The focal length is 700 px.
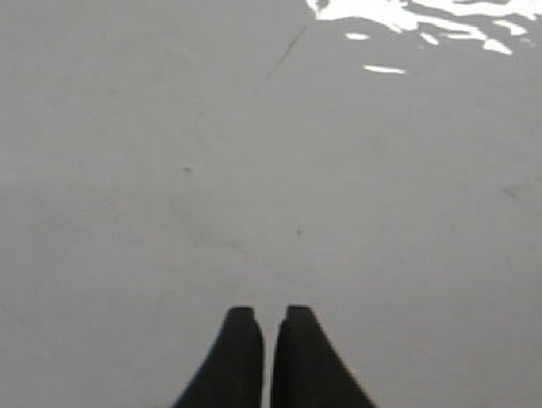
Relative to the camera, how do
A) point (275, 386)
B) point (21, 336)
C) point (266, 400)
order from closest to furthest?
point (275, 386) → point (266, 400) → point (21, 336)

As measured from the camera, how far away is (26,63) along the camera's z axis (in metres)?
0.17

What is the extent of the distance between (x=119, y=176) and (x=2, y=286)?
3.6cm

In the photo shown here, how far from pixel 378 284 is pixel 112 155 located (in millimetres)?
70

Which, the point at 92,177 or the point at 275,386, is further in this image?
the point at 92,177

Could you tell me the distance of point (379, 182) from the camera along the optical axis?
169 mm

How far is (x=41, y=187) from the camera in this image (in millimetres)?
166

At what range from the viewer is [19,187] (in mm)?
166

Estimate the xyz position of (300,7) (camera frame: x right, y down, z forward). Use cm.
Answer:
(0.8, -5.0, 17.6)

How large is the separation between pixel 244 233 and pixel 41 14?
0.07m

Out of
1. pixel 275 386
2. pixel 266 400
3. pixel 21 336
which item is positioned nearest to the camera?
pixel 275 386

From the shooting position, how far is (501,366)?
0.16m

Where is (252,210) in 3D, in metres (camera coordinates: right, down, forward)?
(-0.004, 0.001, 0.166)

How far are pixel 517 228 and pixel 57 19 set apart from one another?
0.12m

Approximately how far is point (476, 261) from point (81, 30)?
0.11m

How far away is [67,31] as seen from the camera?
0.17 metres

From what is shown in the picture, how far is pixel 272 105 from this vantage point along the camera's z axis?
17.1cm

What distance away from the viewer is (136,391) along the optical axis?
15.9 centimetres

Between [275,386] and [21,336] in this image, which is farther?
[21,336]

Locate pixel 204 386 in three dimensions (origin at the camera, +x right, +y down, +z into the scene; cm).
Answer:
(-0.8, 2.2, 8.8)

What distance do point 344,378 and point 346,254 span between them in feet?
0.25

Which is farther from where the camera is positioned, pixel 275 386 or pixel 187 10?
pixel 187 10

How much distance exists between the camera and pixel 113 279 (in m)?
0.16
